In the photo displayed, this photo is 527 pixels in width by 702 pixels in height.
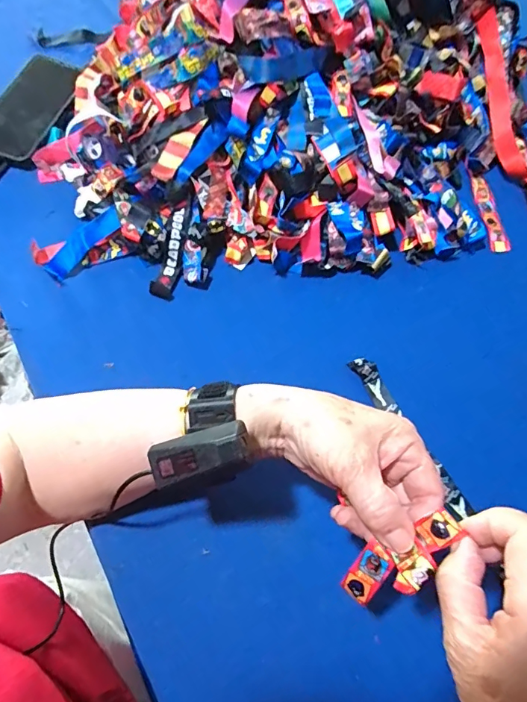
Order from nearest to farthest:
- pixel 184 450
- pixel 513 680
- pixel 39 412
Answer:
pixel 513 680 → pixel 184 450 → pixel 39 412

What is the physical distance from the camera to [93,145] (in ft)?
1.595

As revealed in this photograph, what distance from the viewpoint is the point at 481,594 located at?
23.0 cm

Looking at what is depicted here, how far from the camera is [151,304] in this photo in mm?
460

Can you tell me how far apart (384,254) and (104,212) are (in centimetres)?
29.0

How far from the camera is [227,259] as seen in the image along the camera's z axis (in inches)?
18.92

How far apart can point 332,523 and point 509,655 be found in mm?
173

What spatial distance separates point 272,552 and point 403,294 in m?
0.304

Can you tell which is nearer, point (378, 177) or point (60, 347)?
point (60, 347)

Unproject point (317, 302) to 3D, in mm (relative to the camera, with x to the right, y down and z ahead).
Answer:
(58, -48, 483)

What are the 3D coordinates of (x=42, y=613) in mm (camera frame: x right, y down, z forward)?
(-201, 240, 374)

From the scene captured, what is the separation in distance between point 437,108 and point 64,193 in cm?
44.0

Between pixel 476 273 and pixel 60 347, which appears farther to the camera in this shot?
pixel 476 273

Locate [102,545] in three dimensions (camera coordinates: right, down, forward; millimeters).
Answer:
(-134, 163, 349)

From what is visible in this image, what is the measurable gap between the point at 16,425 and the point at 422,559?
296 millimetres

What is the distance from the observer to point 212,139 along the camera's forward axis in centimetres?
48.6

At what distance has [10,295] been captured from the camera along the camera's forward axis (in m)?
0.455

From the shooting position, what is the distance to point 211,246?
49.0 centimetres

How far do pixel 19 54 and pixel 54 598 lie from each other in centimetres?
67.1

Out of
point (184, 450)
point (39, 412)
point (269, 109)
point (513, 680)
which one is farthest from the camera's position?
point (269, 109)

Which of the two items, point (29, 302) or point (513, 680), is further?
point (29, 302)

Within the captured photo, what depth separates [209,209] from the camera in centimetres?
48.1

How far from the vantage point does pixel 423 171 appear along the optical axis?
519 mm
